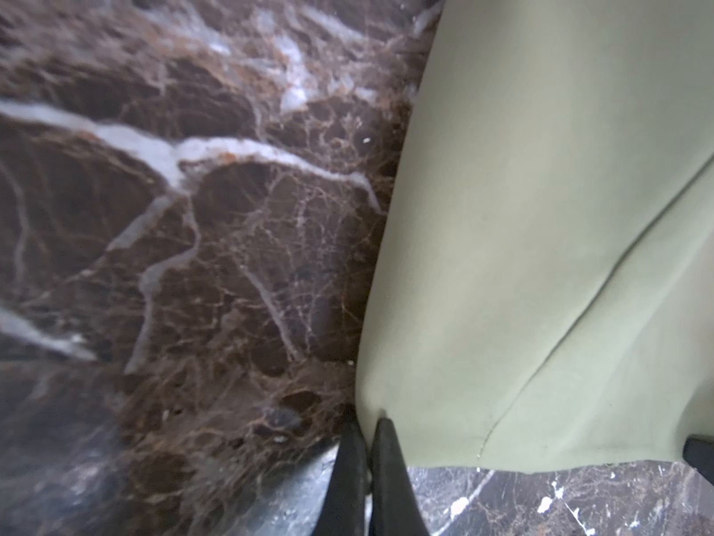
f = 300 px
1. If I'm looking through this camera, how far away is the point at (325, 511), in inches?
2.5 in
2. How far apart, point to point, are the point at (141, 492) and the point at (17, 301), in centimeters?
5.1 cm
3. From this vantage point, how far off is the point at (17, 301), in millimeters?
67 mm
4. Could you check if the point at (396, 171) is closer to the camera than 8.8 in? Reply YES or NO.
YES
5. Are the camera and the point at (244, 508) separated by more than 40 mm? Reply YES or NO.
YES
